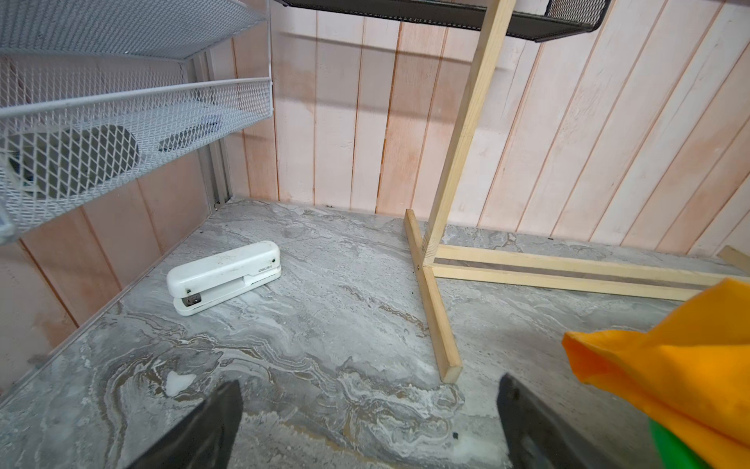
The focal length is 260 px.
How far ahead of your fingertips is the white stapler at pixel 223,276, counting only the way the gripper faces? 0.148 m
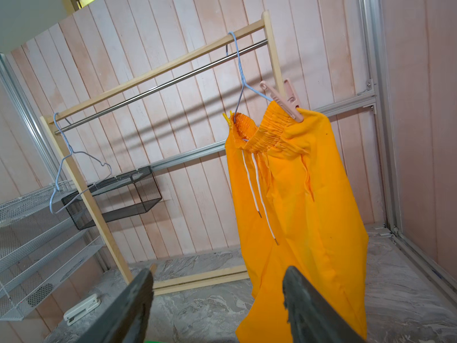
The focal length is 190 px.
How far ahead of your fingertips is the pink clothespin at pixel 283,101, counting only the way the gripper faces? 0.219 m
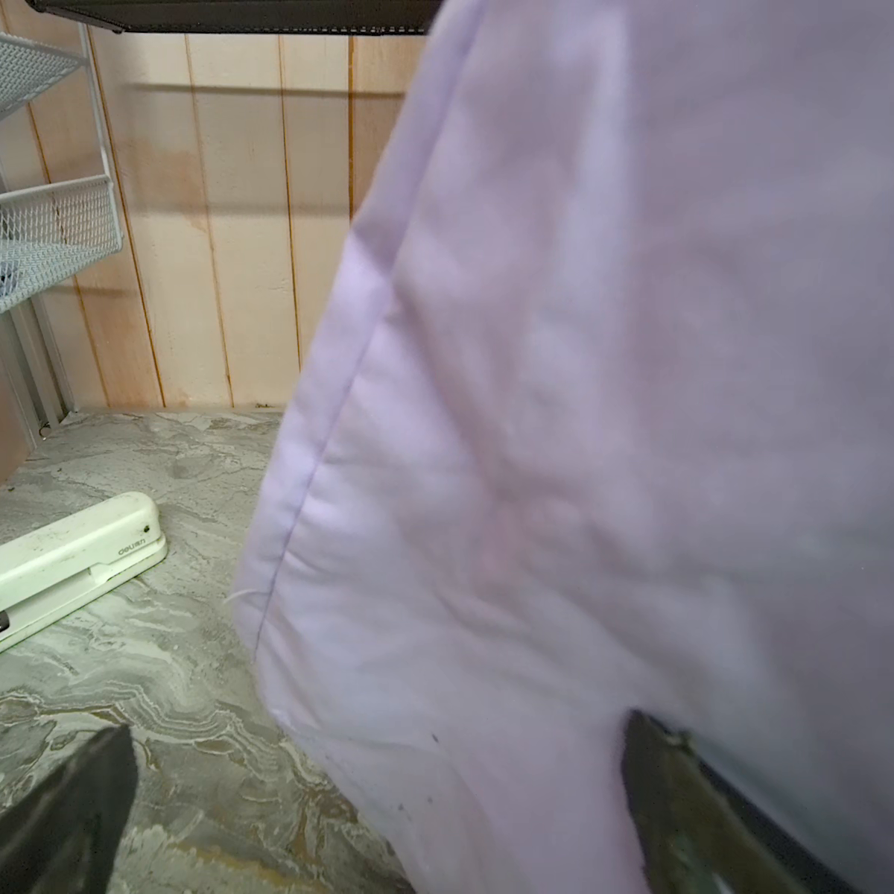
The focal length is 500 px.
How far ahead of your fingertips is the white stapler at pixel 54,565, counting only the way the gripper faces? 0.144 m
